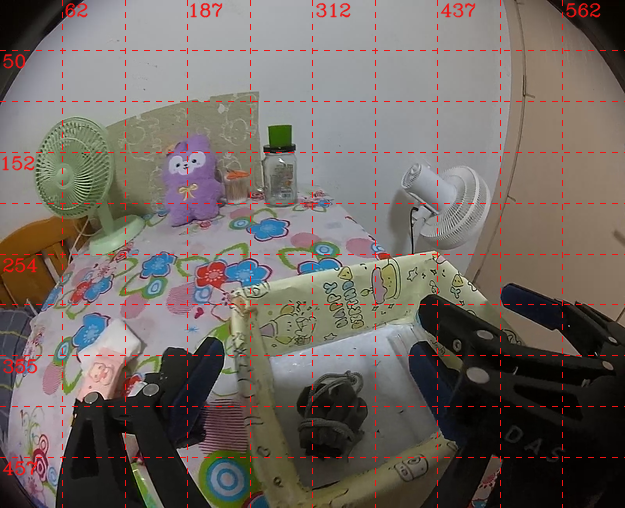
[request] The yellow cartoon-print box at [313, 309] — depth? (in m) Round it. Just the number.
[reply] 0.20
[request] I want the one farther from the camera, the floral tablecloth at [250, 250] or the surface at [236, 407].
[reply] floral tablecloth at [250, 250]
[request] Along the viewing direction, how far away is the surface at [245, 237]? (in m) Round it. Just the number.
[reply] 0.42
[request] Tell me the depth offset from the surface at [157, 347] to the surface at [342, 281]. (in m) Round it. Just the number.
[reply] -0.04
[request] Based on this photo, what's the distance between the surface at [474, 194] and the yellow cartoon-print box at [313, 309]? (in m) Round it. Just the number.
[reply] 0.61
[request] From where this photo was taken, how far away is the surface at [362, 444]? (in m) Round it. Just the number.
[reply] 0.16
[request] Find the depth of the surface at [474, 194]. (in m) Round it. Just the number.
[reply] 0.53
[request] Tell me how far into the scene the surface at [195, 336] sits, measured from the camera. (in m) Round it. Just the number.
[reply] 0.25
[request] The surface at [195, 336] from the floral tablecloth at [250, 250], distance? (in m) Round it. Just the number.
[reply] 0.18
